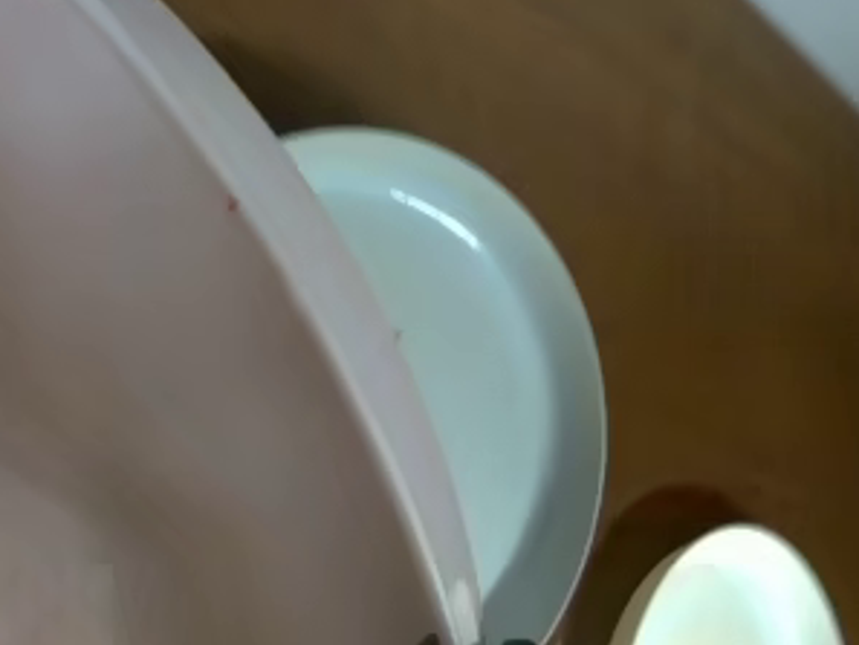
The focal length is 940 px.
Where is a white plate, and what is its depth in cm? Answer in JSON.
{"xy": [455, 253], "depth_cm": 32.1}
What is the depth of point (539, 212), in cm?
39.8
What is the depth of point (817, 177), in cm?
58.2
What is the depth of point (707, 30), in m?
0.52
